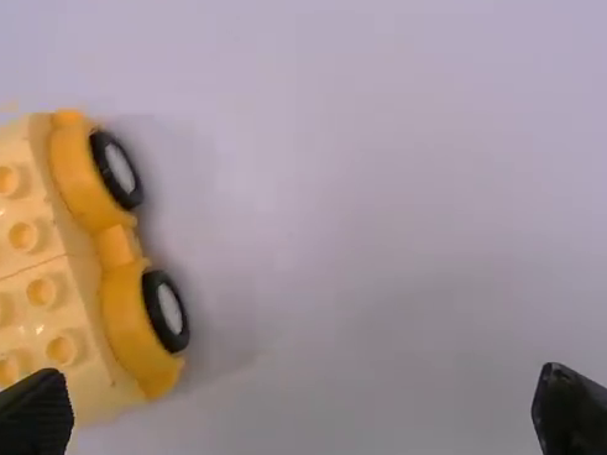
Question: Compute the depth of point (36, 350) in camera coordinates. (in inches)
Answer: 4.9 in

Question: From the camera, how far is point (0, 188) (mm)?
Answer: 130 mm

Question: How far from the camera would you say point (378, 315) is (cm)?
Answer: 16.2 cm

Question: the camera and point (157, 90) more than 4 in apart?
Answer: Yes

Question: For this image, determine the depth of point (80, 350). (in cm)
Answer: 12.3 cm

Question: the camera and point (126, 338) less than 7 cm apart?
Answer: No

